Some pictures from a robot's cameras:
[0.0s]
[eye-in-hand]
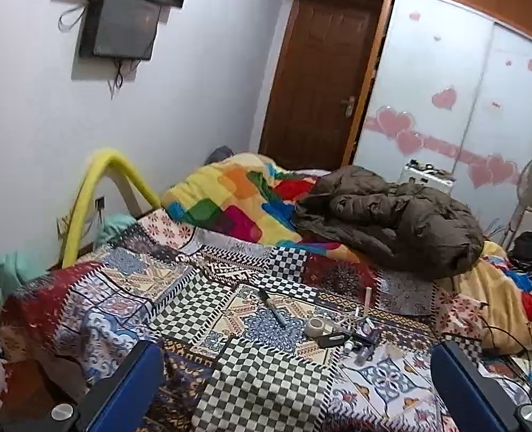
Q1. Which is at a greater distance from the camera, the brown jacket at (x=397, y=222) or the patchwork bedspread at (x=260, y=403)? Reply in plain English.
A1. The brown jacket is more distant.

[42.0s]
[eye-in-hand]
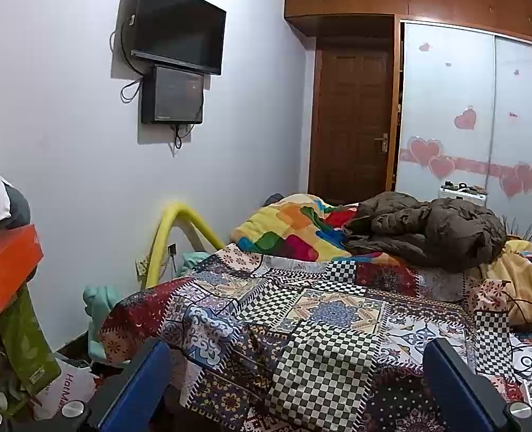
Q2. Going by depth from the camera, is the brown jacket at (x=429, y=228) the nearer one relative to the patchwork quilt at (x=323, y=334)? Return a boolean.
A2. false

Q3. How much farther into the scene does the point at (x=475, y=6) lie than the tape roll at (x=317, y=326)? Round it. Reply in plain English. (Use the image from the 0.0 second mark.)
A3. 109 centimeters, approximately.

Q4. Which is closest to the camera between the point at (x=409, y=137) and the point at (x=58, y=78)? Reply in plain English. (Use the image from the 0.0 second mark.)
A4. The point at (x=58, y=78) is the nearer one.

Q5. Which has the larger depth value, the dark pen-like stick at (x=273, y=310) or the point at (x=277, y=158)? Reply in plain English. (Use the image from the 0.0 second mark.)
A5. The point at (x=277, y=158) is the farther one.

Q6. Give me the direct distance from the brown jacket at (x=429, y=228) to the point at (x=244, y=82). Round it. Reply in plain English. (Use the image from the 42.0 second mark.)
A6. About 180 centimeters apart.

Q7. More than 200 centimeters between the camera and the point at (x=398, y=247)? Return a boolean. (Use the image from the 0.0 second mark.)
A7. false

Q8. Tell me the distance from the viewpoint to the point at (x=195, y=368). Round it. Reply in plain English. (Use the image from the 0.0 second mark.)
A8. Looks like 49 centimeters.

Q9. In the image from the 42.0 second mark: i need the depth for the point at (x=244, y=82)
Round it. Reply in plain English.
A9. Depth: 223 centimeters.

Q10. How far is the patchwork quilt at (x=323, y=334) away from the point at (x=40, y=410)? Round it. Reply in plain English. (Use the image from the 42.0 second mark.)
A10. About 95 centimeters apart.

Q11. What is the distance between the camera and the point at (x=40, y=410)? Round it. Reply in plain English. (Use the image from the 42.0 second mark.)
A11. Somewhere near 72 centimeters.

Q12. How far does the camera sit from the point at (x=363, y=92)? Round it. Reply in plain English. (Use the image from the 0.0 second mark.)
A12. I'd say 223 centimeters.

